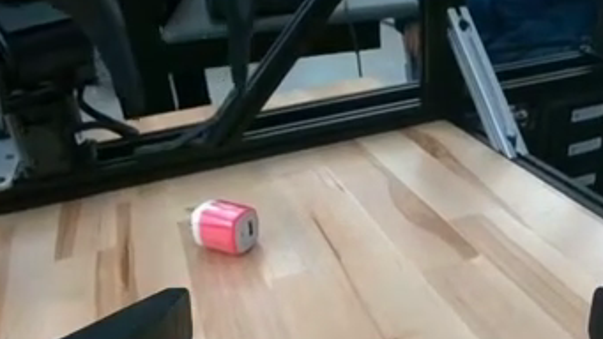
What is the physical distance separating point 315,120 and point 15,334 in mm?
311

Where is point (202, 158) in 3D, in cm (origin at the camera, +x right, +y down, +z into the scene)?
(-8.6, -0.9, 51.1)

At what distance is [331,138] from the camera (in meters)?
0.539

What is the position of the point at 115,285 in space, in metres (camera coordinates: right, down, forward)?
(-0.118, 0.075, 0.371)

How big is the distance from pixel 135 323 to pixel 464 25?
49.7 centimetres

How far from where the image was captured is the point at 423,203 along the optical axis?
1.390ft

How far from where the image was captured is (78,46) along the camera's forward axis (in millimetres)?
462

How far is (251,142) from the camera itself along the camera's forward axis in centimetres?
51.8

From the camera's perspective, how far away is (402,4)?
0.791 metres

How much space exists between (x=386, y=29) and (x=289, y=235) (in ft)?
1.579

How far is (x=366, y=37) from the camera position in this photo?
80.4 cm

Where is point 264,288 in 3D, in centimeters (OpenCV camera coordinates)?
(-2.2, 7.3, 34.9)

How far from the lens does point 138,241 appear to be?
417mm

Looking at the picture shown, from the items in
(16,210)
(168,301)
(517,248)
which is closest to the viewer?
(168,301)

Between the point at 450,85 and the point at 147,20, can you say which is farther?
the point at 147,20

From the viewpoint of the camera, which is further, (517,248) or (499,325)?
(517,248)

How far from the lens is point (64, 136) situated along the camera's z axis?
1.589 feet

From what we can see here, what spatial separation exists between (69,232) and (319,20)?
0.264 metres

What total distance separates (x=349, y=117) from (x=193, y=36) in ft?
1.062

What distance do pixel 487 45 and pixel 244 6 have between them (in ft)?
3.498

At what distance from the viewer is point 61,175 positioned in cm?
48.8

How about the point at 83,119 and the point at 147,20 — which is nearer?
the point at 83,119

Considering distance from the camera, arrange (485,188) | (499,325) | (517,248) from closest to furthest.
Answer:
(499,325) < (517,248) < (485,188)
